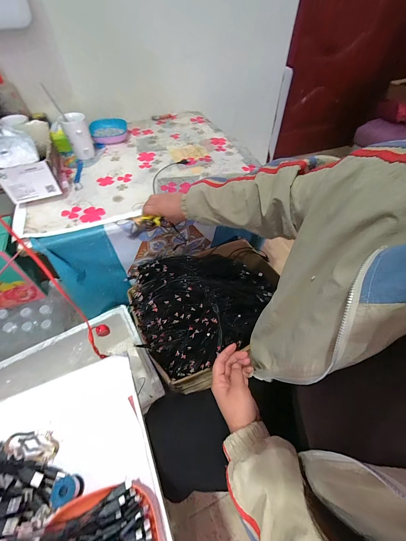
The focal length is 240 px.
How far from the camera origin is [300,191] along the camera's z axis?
0.360 m

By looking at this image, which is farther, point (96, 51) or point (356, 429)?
point (96, 51)

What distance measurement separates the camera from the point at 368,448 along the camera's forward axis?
191 mm

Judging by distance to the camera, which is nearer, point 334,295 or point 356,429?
point 356,429

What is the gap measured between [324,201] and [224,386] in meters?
0.312

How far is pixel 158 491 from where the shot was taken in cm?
32.5

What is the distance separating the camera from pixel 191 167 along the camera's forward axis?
2.520ft

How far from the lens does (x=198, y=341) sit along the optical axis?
25.86 inches

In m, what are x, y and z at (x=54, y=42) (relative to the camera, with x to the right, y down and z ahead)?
(-0.521, -0.801, 0.848)

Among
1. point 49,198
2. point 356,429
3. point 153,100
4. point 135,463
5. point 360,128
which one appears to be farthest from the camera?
point 360,128

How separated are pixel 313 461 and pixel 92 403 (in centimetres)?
32.5

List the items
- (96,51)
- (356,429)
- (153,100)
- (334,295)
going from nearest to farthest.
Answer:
(356,429)
(334,295)
(96,51)
(153,100)

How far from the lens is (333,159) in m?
0.373

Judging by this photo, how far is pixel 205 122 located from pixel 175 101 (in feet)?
0.704

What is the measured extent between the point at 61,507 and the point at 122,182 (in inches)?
27.86

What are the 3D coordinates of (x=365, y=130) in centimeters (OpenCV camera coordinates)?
(91.6, -79.1, 136.6)

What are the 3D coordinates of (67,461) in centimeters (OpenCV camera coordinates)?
(-19.4, 27.2, 34.4)

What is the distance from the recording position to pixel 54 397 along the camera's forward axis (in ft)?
1.300

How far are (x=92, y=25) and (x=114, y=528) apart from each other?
120.8 centimetres

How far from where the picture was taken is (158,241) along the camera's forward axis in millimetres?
728

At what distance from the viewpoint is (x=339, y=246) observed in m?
0.262

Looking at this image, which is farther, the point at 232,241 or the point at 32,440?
the point at 232,241

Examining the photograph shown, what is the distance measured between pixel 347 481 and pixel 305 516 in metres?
0.098
